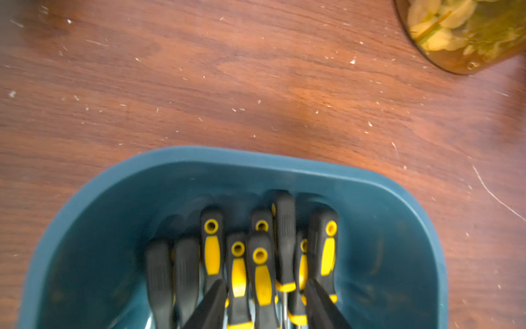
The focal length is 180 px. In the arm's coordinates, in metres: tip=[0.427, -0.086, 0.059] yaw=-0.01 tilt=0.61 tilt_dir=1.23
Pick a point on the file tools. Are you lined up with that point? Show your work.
File tools: pixel (262, 274)
Spot straight below the gripper: (257, 272)
Offset right in the image ~ 0.002 m
Offset up in the image ~ -0.002 m
Image right, in the arm's axes = (cos(yaw), sin(yaw)) = (cos(-0.01), sin(-0.01)) = (1.000, -0.010)
Image up, in the arm's axes = (-sin(yaw), cos(yaw)) = (0.010, 1.000)
Move = offset right * image right + offset up * image up = 0.002 * (1.000, -0.010) + (-0.002) * (0.010, 1.000) = (0.002, -0.002) m
Target = tip + move = (0.427, -0.086) + (0.002, -0.002) = (0.429, -0.088) m
Distance to move = sqrt(0.002**2 + (-0.002)**2) = 0.003 m
Lined up (within 0.02 m)? 0.003 < 0.02, so yes
